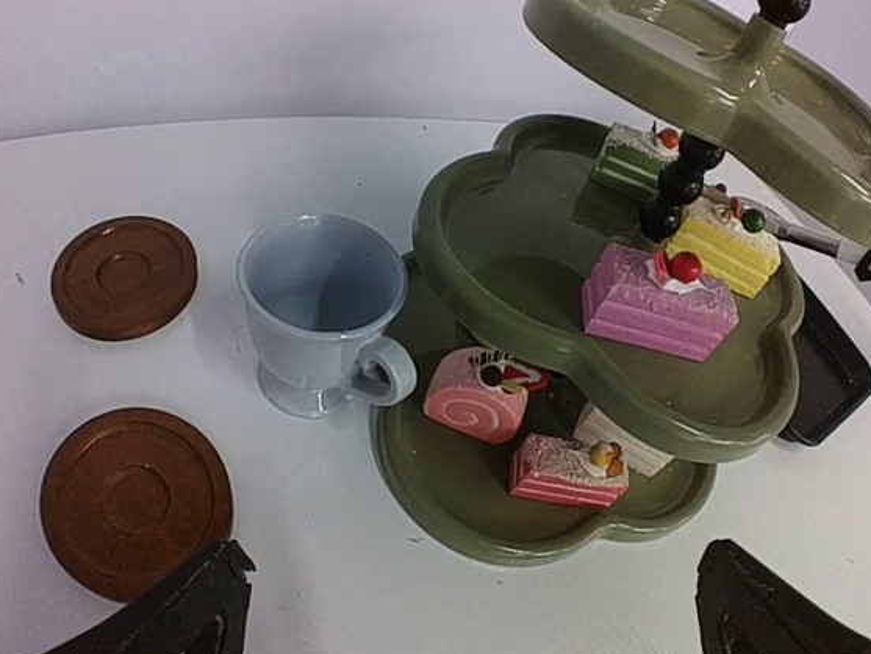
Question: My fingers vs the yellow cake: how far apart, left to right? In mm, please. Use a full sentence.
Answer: The sideways correction needed to align the end effector with the yellow cake is 149 mm right.

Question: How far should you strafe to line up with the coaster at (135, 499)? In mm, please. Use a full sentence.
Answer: To line the gripper up with the coaster at (135, 499), it needs to move 180 mm left.

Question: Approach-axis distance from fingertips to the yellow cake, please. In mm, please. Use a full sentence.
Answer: Ignoring sideways offset, the yellow cake is ahead of the fingertips along the tool axis by 194 mm.

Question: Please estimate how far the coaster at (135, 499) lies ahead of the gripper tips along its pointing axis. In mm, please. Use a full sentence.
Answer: Ignoring sideways offset, the coaster at (135, 499) is ahead of the fingertips along the tool axis by 99 mm.

